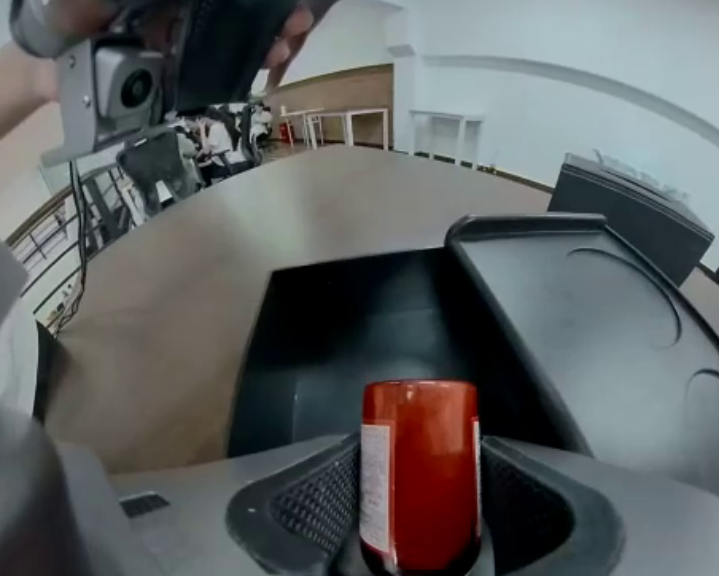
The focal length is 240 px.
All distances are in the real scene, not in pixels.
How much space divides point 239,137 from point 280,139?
4.54 meters

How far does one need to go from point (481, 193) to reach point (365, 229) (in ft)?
0.89

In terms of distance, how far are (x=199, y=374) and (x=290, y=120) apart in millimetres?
6907

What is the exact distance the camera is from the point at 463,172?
0.56 meters

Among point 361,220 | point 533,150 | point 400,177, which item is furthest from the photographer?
point 533,150

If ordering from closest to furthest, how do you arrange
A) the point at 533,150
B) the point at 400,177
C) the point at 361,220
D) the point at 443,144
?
the point at 361,220, the point at 400,177, the point at 533,150, the point at 443,144

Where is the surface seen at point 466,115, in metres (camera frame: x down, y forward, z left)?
(-2.232, 2.562, -1.209)

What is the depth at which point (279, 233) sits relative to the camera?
16.67 inches

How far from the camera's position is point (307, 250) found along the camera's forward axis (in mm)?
366

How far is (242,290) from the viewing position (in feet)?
1.06

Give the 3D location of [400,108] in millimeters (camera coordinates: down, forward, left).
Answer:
(-2981, 3591, -517)

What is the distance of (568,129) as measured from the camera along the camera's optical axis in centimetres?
196.9

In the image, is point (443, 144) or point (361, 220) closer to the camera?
point (361, 220)

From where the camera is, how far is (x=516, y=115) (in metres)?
2.40

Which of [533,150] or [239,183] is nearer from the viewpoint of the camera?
[239,183]

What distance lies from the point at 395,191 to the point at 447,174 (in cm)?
17.6

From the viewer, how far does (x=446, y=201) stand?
17.09 inches

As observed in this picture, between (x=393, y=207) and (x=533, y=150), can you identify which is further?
(x=533, y=150)

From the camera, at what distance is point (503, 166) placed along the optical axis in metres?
2.89

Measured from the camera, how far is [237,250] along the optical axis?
0.41 m

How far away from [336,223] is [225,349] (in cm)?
25.9

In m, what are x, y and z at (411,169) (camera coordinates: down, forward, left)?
(-0.310, 0.596, -0.122)

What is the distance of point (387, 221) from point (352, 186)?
19.3 cm
